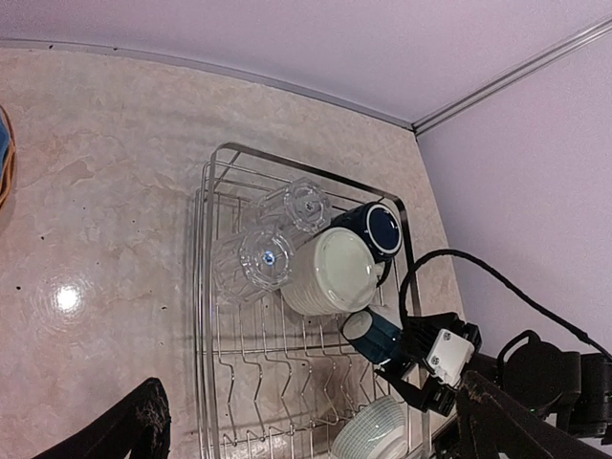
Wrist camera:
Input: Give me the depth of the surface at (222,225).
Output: The surface at (222,225) lies at roughly 429 millimeters from the camera.
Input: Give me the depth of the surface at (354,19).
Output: The surface at (354,19) lies at roughly 480 millimeters from the camera.
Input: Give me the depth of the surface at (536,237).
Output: The surface at (536,237) lies at roughly 672 millimeters from the camera.
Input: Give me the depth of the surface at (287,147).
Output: The surface at (287,147) lies at roughly 546 millimeters from the camera.
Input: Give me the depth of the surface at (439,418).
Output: The surface at (439,418) lies at roughly 590 millimeters from the camera.
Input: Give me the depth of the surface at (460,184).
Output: The surface at (460,184) lies at roughly 836 millimeters from the camera.
